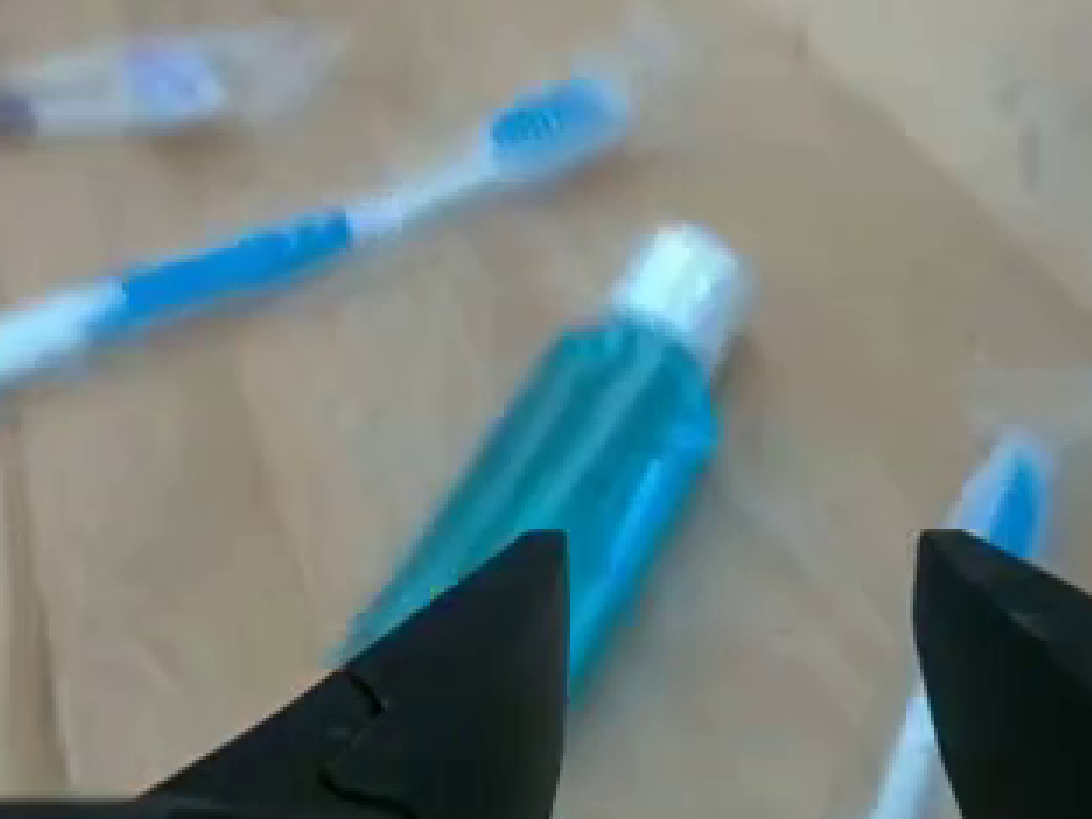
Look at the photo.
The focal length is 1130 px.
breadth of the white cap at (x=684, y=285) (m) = 0.02
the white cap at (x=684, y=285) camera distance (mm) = 187
